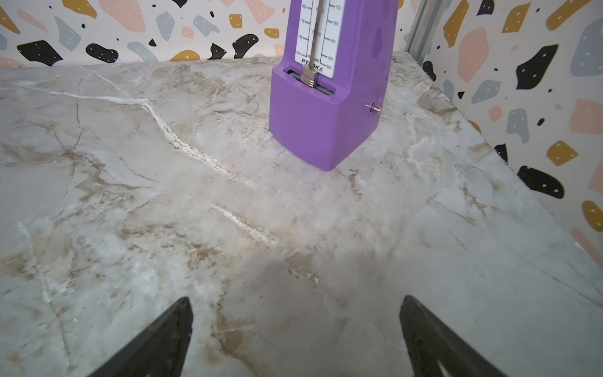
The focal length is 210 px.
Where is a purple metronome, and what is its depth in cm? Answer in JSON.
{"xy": [326, 113], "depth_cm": 17.4}
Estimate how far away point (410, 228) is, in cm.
17.5
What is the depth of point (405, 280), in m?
0.15
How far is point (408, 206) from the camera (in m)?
0.19
